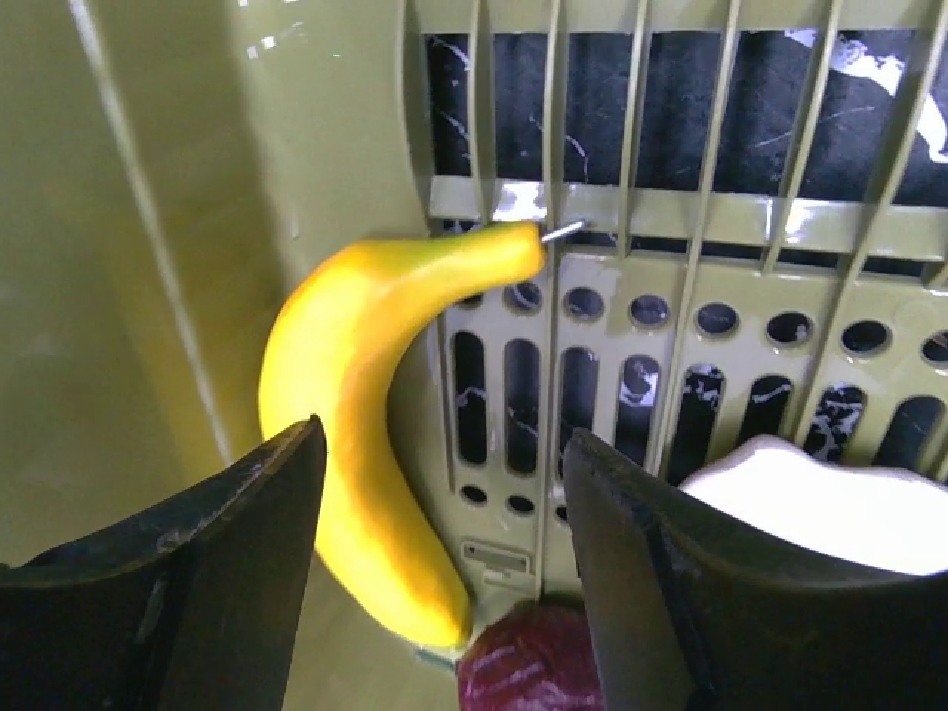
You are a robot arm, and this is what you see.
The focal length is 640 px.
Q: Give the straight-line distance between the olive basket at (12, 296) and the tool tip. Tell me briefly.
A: 9.0 cm in a straight line.
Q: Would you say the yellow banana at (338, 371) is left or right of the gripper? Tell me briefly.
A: Hmm, left.
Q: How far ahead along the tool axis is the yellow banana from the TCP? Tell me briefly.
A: 1.8 cm along the approach axis.
